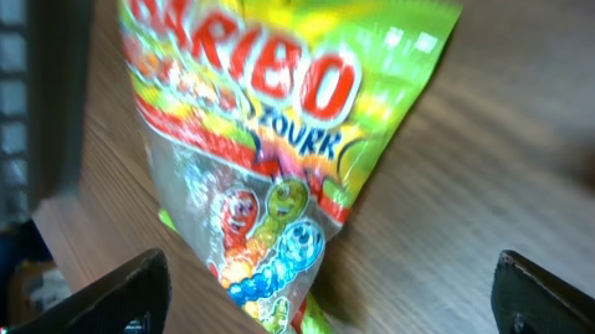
Query: Along the line the hand is pointing, how far ahead of the fingertips does the candy bag near (x=281, y=58) lie? Reply in plain English.
Result: About 6.7 cm along the axis.
Query: Gripper aimed at the candy bag near (x=281, y=58), within 5 cm? True or false?
Result: True.
